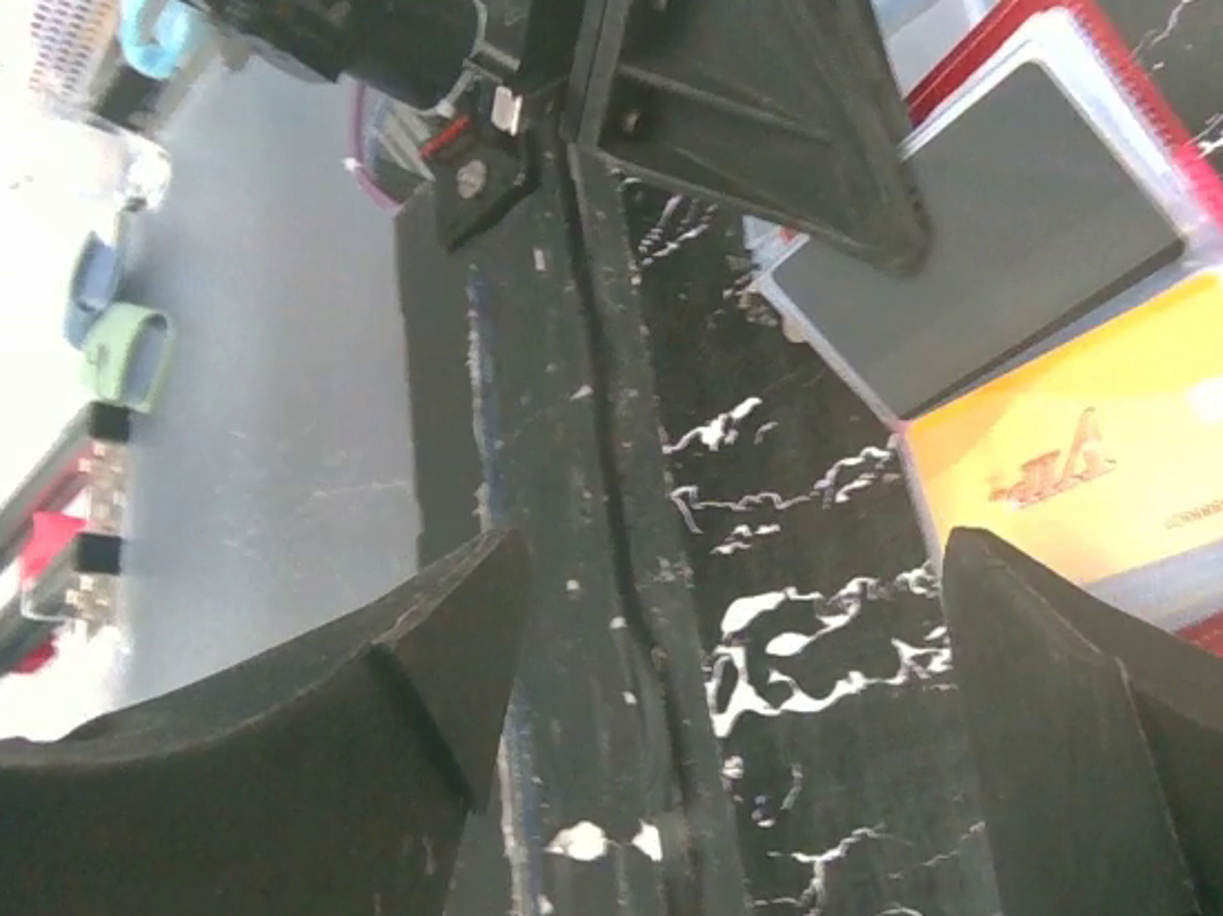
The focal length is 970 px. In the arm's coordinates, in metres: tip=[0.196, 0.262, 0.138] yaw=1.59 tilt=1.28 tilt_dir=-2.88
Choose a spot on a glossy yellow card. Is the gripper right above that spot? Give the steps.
Glossy yellow card: at (1115, 456)
Going straight down, the gripper lands at: (1054, 619)
Gap right in the image ~ 0.030 m
Gap up in the image ~ 0.031 m
Image right, in the arm's axes = (cos(yaw), sin(yaw)) = (cos(1.59), sin(1.59)) = (-0.019, 1.000)
Image up, in the arm's axes = (-sin(yaw), cos(yaw)) = (-1.000, -0.019)
Move = gap right * image right + gap up * image up = 0.030 * (-0.019, 1.000) + 0.031 * (-1.000, -0.019) = (-0.032, 0.029) m
New position = tip + move = (0.196, 0.262) + (-0.032, 0.029) = (0.164, 0.291) m
Length of the move = sqrt((-0.032)**2 + 0.029**2) = 0.043 m
Lined up (within 0.02 m)? 0.043 >= 0.02, so no
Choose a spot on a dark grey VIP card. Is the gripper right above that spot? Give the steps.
Dark grey VIP card: at (1055, 234)
Going straight down, the gripper lands at: (1054, 619)
Gap right in the image ~ 0.030 m
Gap up in the image ~ 0.078 m
Image right, in the arm's axes = (cos(yaw), sin(yaw)) = (cos(1.59), sin(1.59)) = (-0.019, 1.000)
Image up, in the arm's axes = (-sin(yaw), cos(yaw)) = (-1.000, -0.019)
Move = gap right * image right + gap up * image up = 0.030 * (-0.019, 1.000) + 0.078 * (-1.000, -0.019) = (-0.079, 0.029) m
New position = tip + move = (0.196, 0.262) + (-0.079, 0.029) = (0.117, 0.291) m
Length of the move = sqrt((-0.079)**2 + 0.029**2) = 0.084 m
Lined up (within 0.02 m)? 0.084 >= 0.02, so no
